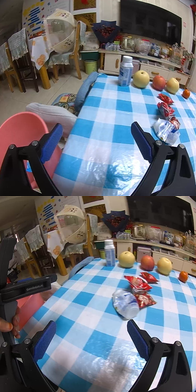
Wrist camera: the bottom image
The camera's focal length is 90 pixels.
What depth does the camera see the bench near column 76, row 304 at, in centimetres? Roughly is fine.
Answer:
Around 28 cm
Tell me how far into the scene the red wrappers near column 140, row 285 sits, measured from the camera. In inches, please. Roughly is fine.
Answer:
Around 10 in
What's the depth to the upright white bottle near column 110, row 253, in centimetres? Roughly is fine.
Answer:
Around 41 cm
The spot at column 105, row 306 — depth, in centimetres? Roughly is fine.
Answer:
Around 26 cm
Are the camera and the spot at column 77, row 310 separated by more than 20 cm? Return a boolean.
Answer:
True
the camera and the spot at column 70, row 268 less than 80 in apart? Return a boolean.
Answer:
True
